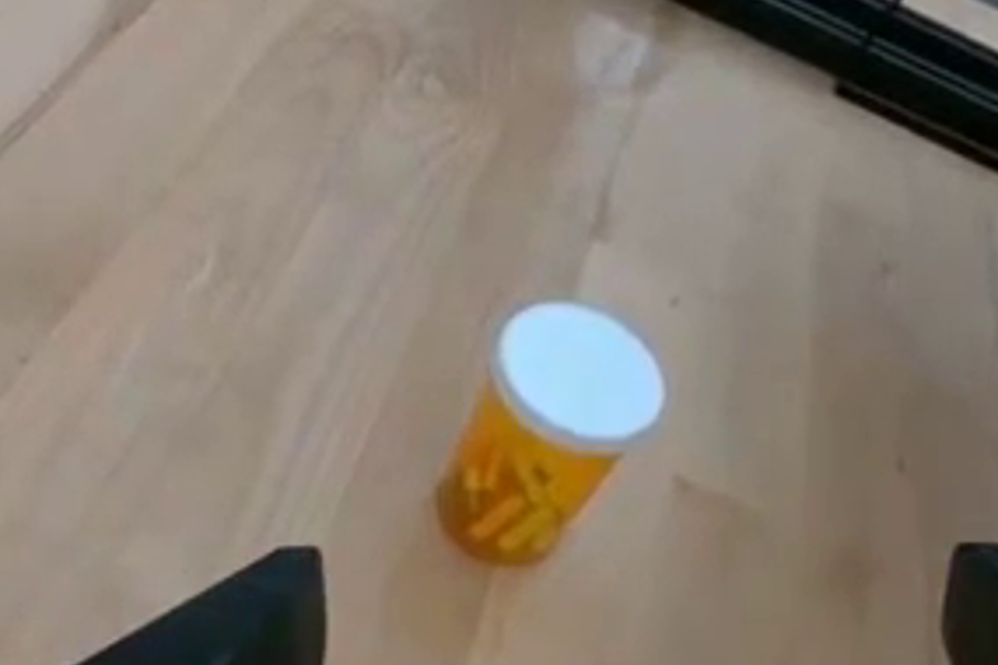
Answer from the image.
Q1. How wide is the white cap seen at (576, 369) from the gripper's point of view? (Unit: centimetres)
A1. 4.4

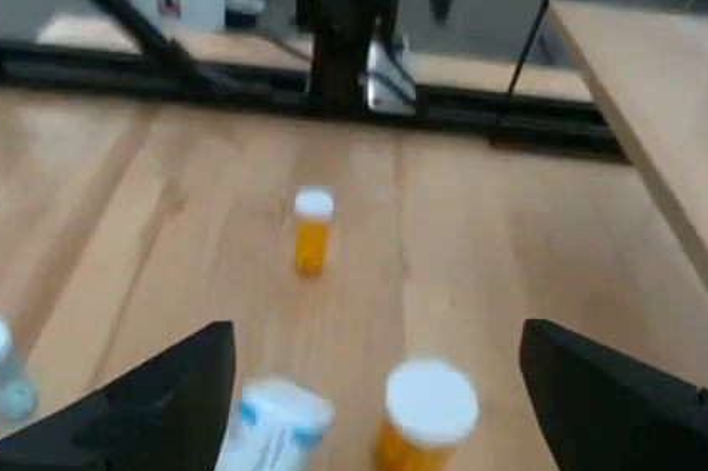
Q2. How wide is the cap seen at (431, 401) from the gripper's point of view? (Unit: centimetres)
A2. 4.3

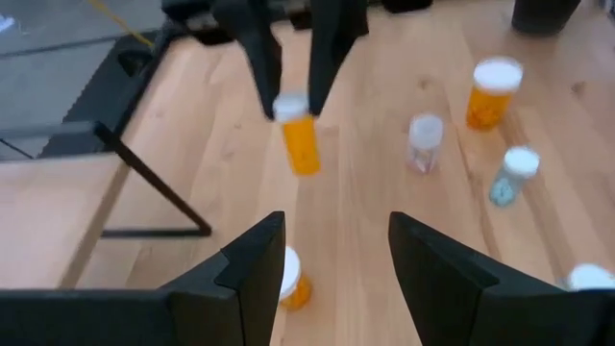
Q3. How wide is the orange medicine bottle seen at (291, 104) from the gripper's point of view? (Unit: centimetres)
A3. 2.1

